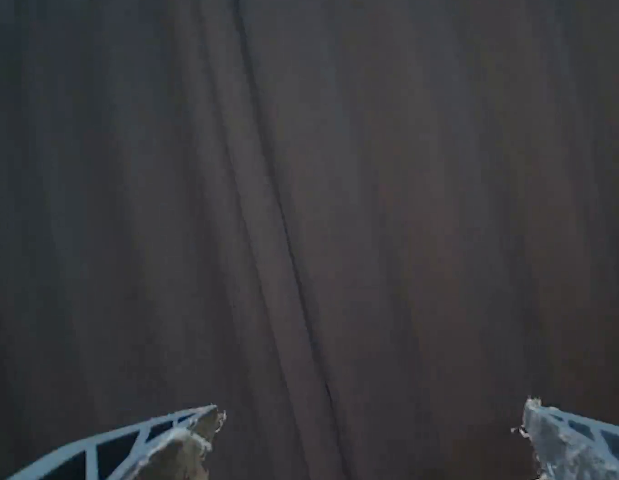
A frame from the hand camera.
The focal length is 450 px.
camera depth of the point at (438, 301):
86 cm
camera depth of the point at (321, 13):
92 cm
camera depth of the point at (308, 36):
92 cm
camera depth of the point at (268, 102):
93 cm
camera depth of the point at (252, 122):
93 cm
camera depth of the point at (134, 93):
98 cm
